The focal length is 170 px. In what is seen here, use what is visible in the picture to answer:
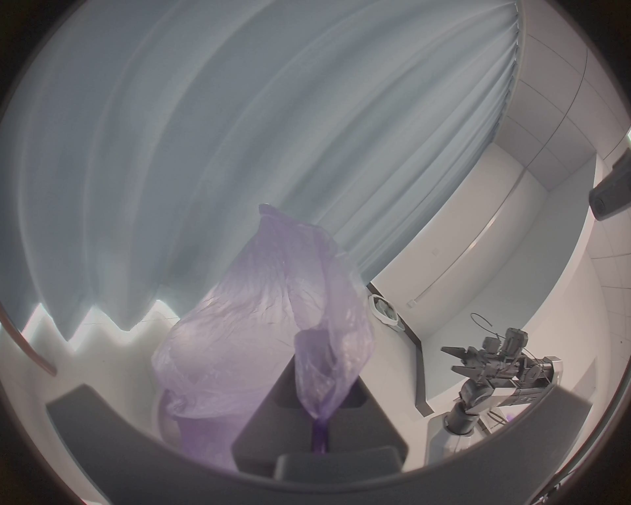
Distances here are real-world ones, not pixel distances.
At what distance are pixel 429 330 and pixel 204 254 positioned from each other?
91.19 inches

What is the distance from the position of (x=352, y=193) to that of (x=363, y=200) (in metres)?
0.08

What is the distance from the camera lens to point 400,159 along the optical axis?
1.646 ft

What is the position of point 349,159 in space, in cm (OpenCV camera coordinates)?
(9.3, -25.3, 42.4)

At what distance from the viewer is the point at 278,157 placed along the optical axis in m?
0.32

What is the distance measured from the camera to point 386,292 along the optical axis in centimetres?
194.2

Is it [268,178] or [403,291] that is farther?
[403,291]

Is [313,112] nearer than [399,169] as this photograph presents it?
Yes

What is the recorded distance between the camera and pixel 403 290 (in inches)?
73.01

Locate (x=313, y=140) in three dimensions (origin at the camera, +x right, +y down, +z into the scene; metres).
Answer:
(-0.005, -0.241, 0.325)

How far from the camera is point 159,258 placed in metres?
0.30

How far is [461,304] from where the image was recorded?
1526 millimetres

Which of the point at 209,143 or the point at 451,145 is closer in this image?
the point at 209,143

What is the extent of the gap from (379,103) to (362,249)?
0.72 meters

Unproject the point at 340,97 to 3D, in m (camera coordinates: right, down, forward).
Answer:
(0.049, -0.312, 0.264)

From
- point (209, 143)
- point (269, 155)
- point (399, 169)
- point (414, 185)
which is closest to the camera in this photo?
point (209, 143)

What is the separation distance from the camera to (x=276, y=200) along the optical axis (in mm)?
426

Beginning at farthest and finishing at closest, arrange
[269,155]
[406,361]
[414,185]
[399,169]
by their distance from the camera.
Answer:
[406,361] > [414,185] > [399,169] > [269,155]

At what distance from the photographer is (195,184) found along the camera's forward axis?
268 mm

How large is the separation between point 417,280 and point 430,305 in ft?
1.15

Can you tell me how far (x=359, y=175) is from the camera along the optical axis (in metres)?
0.47

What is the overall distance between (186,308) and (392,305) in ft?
6.65

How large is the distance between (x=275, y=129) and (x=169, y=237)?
1.036 ft
